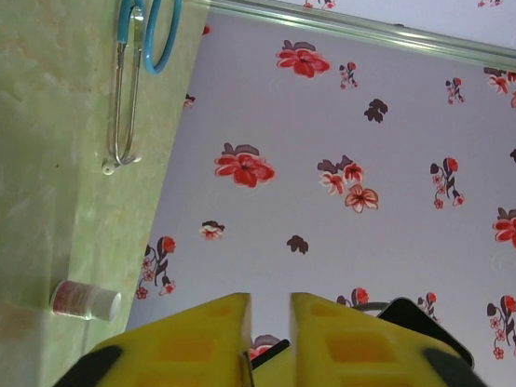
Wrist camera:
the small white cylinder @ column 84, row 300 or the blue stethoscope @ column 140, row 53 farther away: blue stethoscope
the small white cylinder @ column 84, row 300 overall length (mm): 55
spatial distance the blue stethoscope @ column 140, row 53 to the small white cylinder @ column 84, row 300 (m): 0.251
